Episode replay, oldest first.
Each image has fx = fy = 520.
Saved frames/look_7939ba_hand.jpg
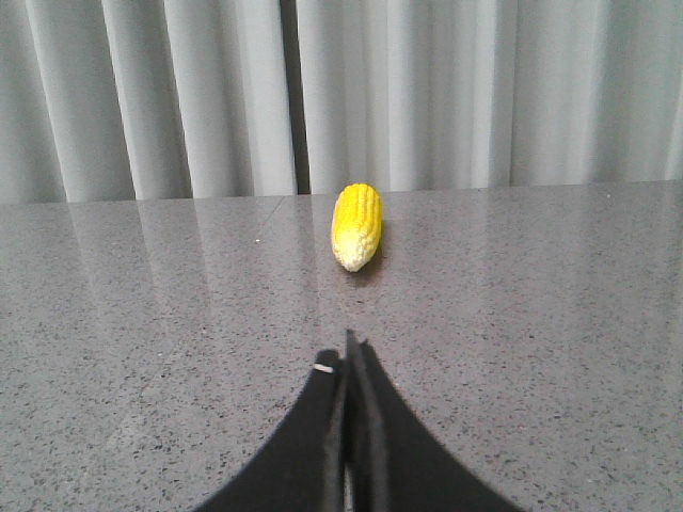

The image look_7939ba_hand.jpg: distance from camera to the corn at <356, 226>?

Roughly 46.0 cm

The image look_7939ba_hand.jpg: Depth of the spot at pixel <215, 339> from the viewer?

Roughly 36.3 cm

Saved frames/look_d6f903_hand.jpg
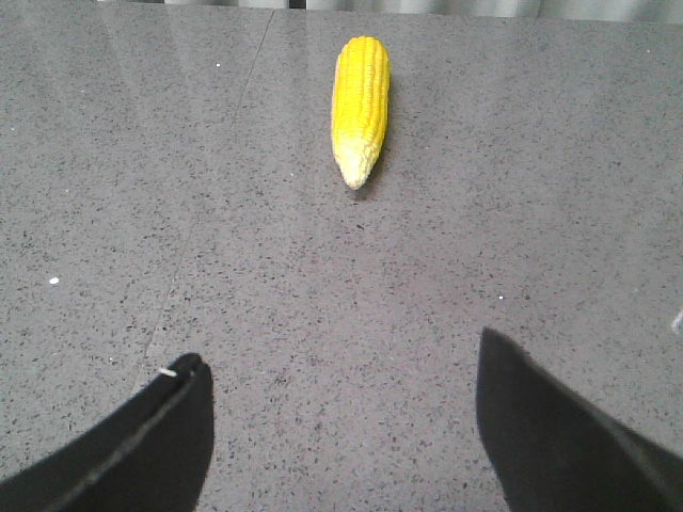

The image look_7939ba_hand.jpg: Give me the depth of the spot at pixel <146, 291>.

Roughly 44.8 cm

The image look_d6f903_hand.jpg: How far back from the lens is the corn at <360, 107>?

Roughly 42.3 cm

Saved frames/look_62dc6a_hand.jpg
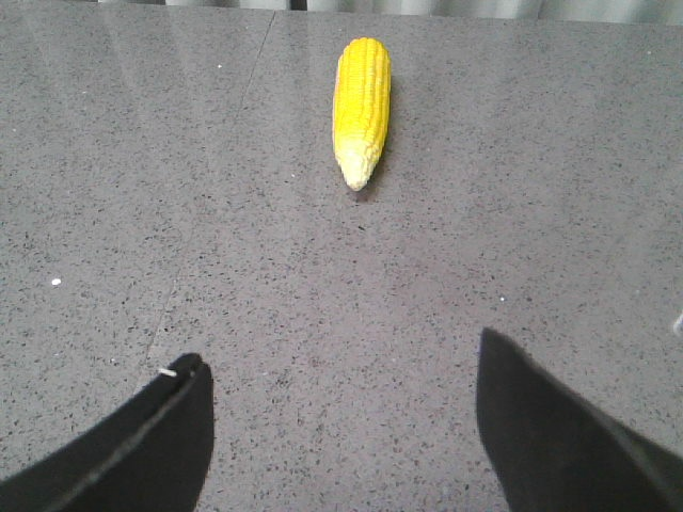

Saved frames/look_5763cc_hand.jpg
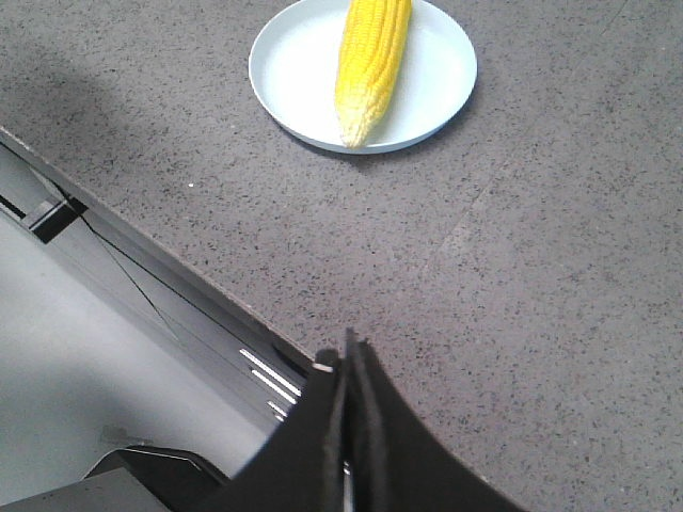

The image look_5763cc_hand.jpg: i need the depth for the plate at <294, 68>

Roughly 44.8 cm

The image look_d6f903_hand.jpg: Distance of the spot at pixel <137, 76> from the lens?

Roughly 53.1 cm

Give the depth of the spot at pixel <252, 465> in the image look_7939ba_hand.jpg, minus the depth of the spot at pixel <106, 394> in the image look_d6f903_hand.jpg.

-22.8 cm

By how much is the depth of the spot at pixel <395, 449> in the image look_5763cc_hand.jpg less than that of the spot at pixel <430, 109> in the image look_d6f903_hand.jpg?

42.1 cm

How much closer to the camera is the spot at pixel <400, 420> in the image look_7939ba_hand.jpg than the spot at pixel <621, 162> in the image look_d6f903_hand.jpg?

36.1 cm

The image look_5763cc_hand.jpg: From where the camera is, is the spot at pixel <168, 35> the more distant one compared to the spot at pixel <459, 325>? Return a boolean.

True

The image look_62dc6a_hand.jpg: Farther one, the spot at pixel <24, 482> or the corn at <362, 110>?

The corn at <362, 110>

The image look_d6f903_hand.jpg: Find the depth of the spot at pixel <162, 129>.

Roughly 47.2 cm

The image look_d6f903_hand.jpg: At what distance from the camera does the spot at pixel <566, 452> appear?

Roughly 7.8 cm

